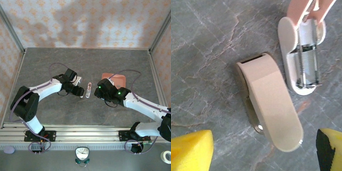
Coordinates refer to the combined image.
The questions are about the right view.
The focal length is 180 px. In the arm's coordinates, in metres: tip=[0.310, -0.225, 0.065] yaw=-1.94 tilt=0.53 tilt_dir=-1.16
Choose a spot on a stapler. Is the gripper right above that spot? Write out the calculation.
Stapler: at (302, 59)
Going straight down, the gripper lands at: (240, 112)
Error right in the picture ≈ 0.045 m
Error up in the picture ≈ 0.041 m
Picture right, in the arm's axes = (cos(yaw), sin(yaw)) = (cos(-1.94), sin(-1.94)) = (-0.361, -0.933)
Picture up, in the arm's axes = (-sin(yaw), cos(yaw)) = (0.933, -0.361)
Move = error right * picture right + error up * picture up = 0.045 * (-0.361, -0.933) + 0.041 * (0.933, -0.361) = (0.022, -0.057) m
New position = tip + move = (0.310, -0.225) + (0.022, -0.057) = (0.332, -0.282) m
Distance to move = sqrt(0.022^2 + (-0.057)^2) = 0.061 m
Lined up (within 0.02 m)? 0.061 >= 0.02, so no
